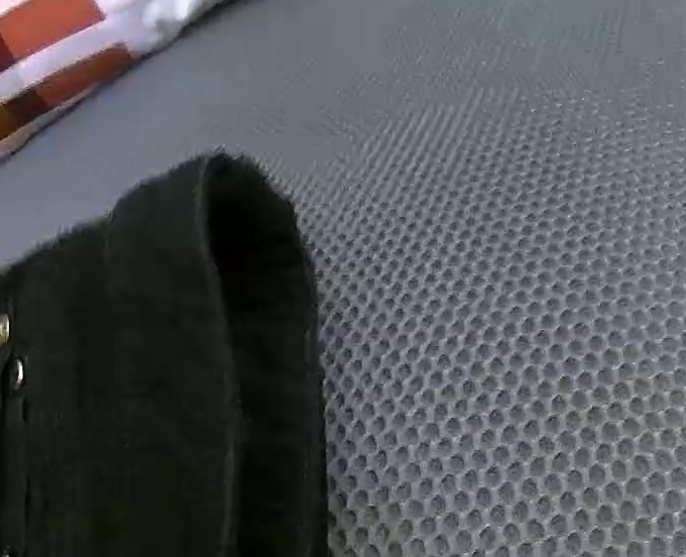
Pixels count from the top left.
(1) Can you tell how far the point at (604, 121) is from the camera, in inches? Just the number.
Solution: 9.0
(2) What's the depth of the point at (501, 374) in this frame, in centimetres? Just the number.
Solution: 17.0
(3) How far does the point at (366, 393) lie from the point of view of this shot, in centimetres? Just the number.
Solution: 18.2
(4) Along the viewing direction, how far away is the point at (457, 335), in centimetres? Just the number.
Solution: 18.5
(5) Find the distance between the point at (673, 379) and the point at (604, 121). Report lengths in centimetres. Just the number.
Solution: 11.9
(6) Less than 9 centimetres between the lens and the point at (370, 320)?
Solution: no
